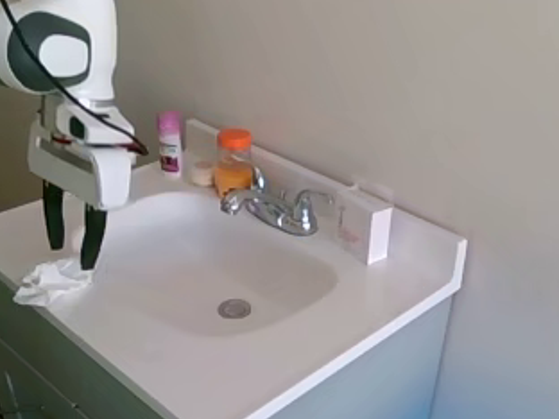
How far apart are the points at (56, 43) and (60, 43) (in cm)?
0.5
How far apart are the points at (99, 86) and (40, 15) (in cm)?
12.1
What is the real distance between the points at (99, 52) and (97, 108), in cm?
6.5
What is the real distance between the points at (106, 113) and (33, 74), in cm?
11.8
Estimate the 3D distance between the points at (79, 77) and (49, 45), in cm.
5.7
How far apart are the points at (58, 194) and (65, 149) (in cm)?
8.2
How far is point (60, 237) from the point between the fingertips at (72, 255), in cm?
4.2
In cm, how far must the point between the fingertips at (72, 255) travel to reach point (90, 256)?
5.1
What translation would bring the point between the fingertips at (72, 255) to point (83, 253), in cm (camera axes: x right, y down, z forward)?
2.8, 0.1, -4.3
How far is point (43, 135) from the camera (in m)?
0.93
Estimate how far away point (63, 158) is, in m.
0.91
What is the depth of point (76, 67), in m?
0.80
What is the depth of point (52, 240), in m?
0.98
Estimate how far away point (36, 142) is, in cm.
94.9
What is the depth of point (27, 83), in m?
0.77
